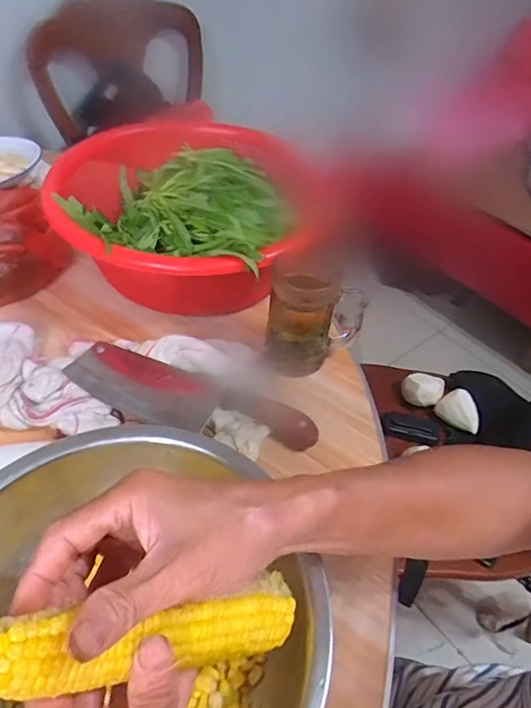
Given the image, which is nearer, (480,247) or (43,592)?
(43,592)

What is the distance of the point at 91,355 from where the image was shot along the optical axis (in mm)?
586

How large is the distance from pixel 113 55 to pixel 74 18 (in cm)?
10.2

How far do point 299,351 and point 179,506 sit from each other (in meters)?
0.329

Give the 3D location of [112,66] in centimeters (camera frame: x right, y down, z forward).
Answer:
(-35.4, -66.7, 115.7)

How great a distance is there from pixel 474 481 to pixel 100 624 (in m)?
0.265

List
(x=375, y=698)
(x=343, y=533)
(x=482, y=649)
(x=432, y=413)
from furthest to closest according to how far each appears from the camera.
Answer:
(x=482, y=649) > (x=432, y=413) > (x=375, y=698) > (x=343, y=533)

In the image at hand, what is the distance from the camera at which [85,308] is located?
670mm

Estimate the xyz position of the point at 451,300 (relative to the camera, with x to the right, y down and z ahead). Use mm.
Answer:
(690, -200, 1847)

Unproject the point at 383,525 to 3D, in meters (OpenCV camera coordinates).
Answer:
(0.076, 0.111, 0.322)

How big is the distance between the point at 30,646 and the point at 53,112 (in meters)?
1.141

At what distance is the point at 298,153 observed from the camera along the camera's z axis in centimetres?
146.2

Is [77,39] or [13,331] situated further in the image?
[77,39]

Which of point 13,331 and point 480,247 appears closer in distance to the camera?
point 13,331

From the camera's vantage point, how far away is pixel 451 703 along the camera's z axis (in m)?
0.442

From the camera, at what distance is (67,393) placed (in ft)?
1.808

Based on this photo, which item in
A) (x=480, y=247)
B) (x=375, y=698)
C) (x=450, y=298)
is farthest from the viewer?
(x=450, y=298)

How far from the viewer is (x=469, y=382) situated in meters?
1.035

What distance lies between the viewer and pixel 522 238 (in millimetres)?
1367

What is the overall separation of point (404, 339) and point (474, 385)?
0.757 m

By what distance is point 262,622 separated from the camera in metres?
0.309

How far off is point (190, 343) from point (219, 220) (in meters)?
0.144

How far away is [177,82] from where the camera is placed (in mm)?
1205
